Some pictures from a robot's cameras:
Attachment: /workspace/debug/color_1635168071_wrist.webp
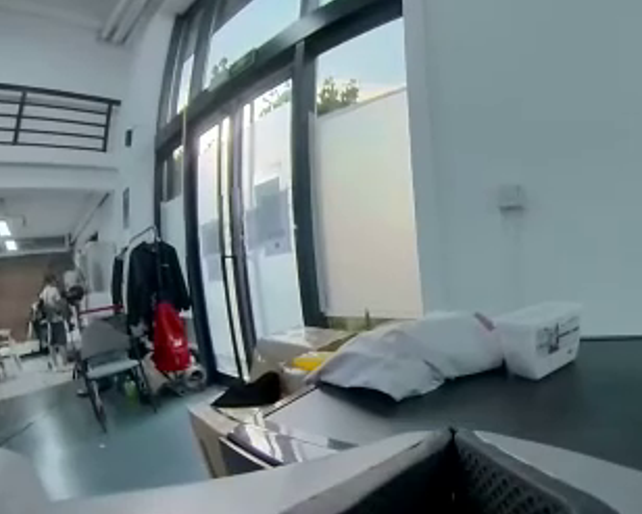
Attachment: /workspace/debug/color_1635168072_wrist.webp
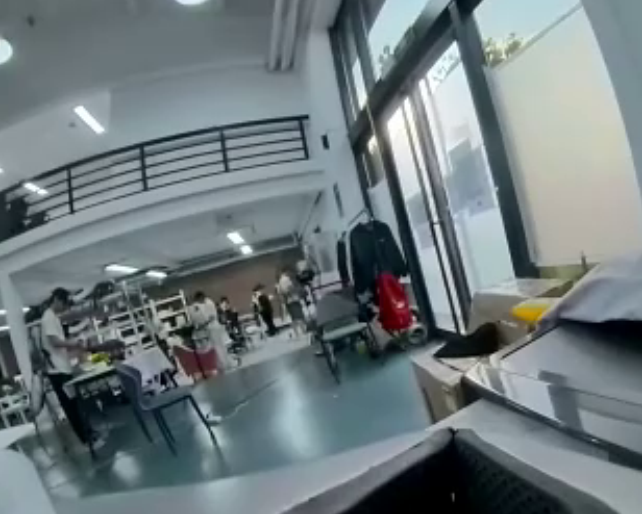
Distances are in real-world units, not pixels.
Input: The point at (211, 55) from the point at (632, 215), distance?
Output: Best guess: 20.7ft.
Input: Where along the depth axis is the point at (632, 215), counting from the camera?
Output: Looks like 2.8ft.
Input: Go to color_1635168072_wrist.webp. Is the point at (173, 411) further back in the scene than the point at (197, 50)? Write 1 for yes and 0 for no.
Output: 0
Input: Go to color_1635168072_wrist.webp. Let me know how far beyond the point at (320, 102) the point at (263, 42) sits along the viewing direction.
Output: The point at (263, 42) sits 3.1ft further back.
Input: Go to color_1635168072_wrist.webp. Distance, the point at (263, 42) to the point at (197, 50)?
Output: Just about 3.7ft.
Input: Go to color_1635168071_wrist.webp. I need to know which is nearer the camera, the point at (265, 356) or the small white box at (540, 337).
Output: I'd say the small white box at (540, 337).
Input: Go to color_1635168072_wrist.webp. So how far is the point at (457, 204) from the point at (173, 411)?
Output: Close to 13.2ft.
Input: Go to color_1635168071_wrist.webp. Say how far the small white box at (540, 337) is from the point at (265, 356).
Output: My estimate is 4.7ft.
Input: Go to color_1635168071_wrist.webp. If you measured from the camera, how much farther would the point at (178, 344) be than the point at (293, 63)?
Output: The gap is 2.0ft.
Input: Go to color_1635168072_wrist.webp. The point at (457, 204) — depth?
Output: Estimated at 7.2ft.
